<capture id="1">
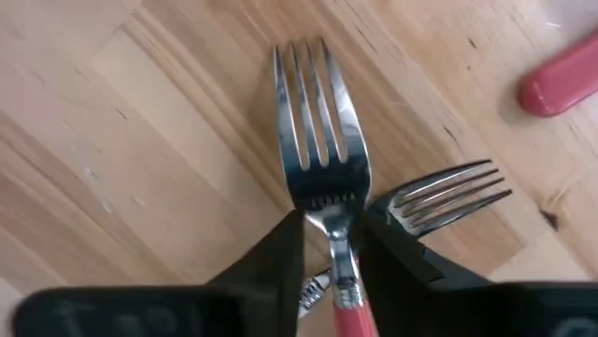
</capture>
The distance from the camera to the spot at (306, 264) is 12.5 cm.
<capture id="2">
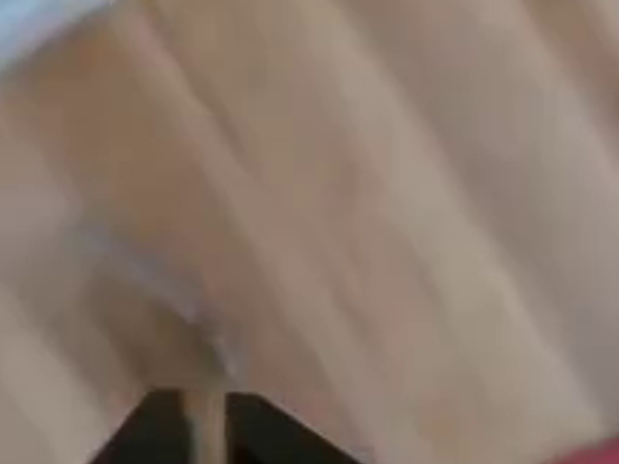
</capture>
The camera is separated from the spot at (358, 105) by 27.0 cm.
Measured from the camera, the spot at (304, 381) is 26.6 cm away.
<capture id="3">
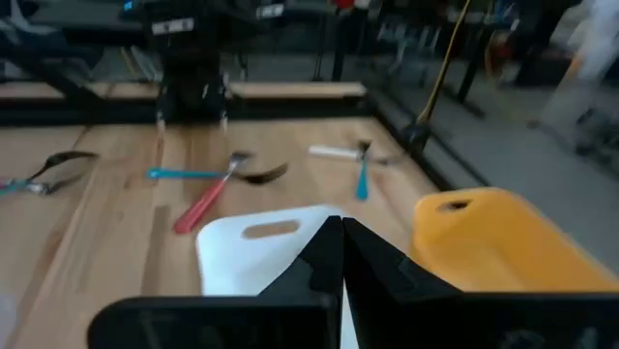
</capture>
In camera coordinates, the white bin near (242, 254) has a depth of 30.6 cm.
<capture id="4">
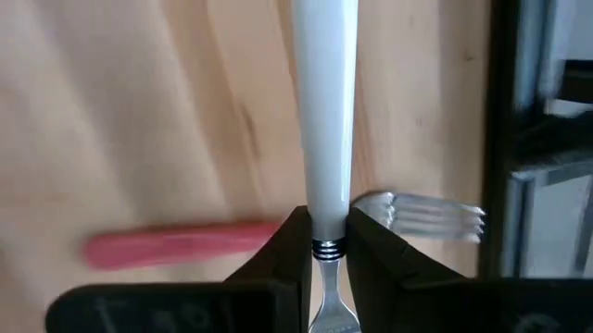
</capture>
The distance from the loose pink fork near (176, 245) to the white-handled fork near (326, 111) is 11.8 cm.
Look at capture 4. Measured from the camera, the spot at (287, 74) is 14.2 cm away.
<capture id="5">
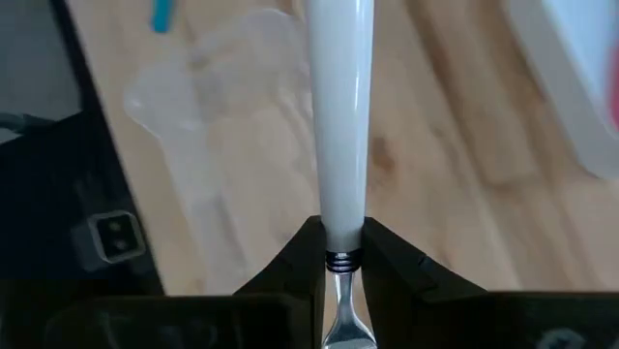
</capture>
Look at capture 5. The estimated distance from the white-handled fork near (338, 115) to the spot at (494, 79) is 23.3 cm.
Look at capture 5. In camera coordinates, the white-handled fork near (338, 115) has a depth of 7.7 cm.
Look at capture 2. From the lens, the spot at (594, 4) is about 28.3 cm away.
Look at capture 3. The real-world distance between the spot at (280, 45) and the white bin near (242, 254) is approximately 363.3 cm.
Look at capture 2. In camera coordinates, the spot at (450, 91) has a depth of 27.5 cm.
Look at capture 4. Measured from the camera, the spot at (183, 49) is 13.0 cm away.
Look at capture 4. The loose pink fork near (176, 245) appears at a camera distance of 15.5 cm.
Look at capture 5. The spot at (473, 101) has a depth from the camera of 25.6 cm.
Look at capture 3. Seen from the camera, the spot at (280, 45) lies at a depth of 357.0 cm.
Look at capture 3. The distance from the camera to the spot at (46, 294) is 29.1 cm.
